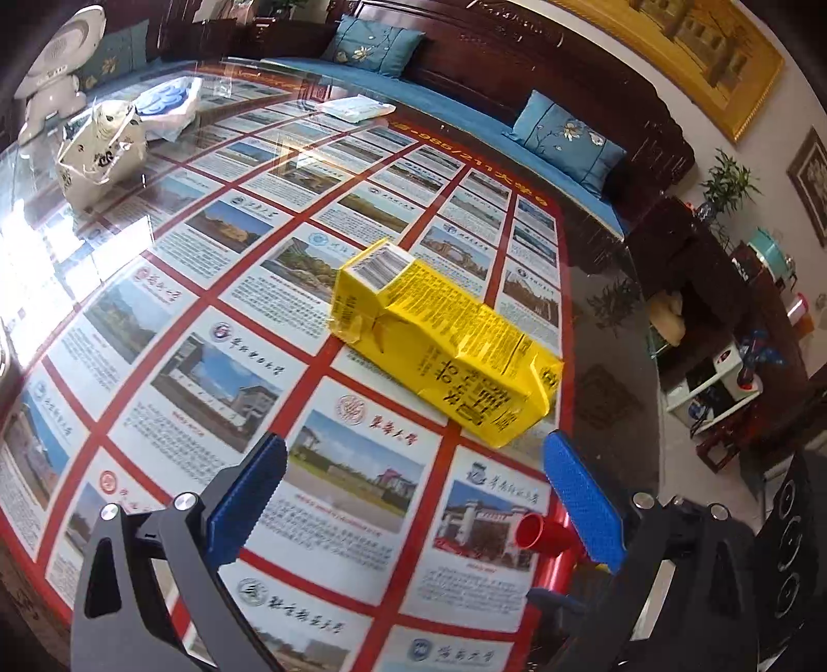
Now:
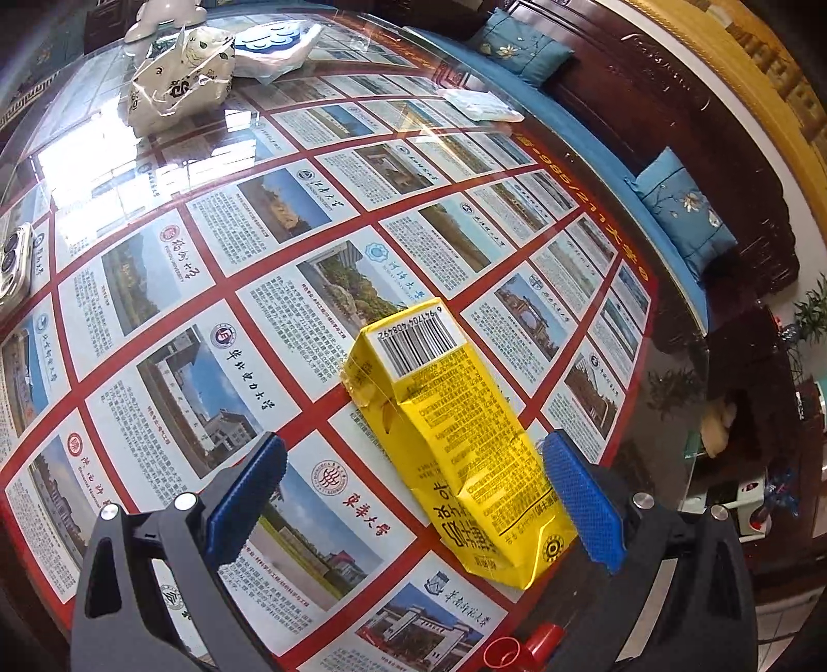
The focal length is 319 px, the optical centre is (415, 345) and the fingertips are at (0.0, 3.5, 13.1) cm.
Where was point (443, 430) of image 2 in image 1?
[425, 316]
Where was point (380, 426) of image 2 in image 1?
[375, 350]
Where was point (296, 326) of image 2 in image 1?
[278, 306]
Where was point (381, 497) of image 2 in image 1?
[398, 411]
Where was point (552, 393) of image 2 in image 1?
[496, 302]
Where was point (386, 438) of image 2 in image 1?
[383, 358]
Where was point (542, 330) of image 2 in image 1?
[469, 260]
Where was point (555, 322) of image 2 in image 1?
[477, 252]
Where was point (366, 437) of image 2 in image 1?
[366, 369]
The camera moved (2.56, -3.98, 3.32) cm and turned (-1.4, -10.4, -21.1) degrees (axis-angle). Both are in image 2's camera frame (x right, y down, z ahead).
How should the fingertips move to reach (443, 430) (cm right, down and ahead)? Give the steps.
Same point in image 1: (425, 316)
Lens distortion: small
With the camera's turn undone = (425, 316) rotated by (1.4, 10.4, 21.1) degrees = (494, 324)
Disparity in y = 324 − 430 = -106 px
Pixels from centre = 324 − 345 = -21 px
Depth = (focal length × move down − pixels from centre × move ahead) ÷ disparity = (319 × (-3.98) − (-21) × 3.32) ÷ (-106) = (-1269.62 − (-69.72)) ÷ (-106) = -1199.9 ÷ (-106) = 11.3 cm
Right of the camera = (x − centre x) × depth ÷ focal length = (443 − 415) × 11.3 ÷ 319 = 1.0 cm
Down from the camera = (y − centre y) × depth ÷ focal length = (430 − 345) × 11.3 ÷ 319 = 3.0 cm
From the fingertips = (right, down, depth) − fingertips = (1.0, 3.0, 11.3) − (0.0, 3.5, 13.1) = (1.0, -0.5, -1.8) cm
Between the fingers? yes
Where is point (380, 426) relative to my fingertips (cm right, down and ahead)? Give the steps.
Same point in image 1: (375, 350)
Lens distortion: small
With the camera's turn undone = (375, 350) rotated by (1.4, 10.4, 21.1) degrees = (434, 338)
Disparity in y = 338 − 426 = -88 px
Pixels from centre = 338 − 345 = -7 px
Depth = (focal length × move down − pixels from centre × move ahead) ÷ disparity = (319 × (-3.98) − (-7) × 3.32) ÷ (-88) = (-1269.62 − (-23.24)) ÷ (-88) = -1246.38 ÷ (-88) = 14.2 cm
Right of the camera = (x − centre x) × depth ÷ focal length = (380 − 415) × 14.2 ÷ 319 = -1.6 cm
Down from the camera = (y − centre y) × depth ÷ focal length = (426 − 345) × 14.2 ÷ 319 = 3.6 cm
From the fingertips = (right, down, depth) − fingertips = (-1.6, 3.6, 14.2) − (0.0, 3.5, 13.1) = (-1.6, 0.1, 1.1) cm
Between the fingers? maybe
